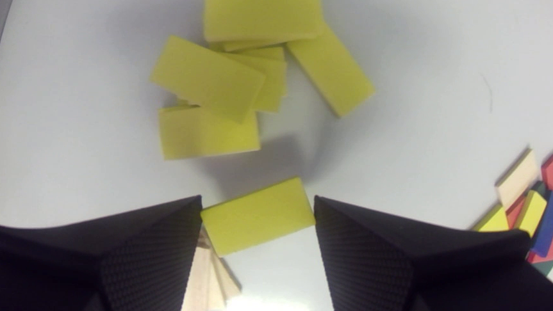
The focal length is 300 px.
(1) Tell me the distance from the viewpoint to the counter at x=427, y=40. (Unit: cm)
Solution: Looks like 12.8 centimetres.
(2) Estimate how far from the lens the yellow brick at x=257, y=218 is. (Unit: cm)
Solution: Its depth is about 13.3 centimetres.
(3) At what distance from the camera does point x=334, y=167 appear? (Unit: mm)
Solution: Somewhere near 133 millimetres.
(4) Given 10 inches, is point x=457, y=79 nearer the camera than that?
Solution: Yep
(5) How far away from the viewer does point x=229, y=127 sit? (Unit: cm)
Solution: 11.9 centimetres or so.
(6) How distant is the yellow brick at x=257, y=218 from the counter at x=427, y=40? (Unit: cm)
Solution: Close to 12.3 centimetres.
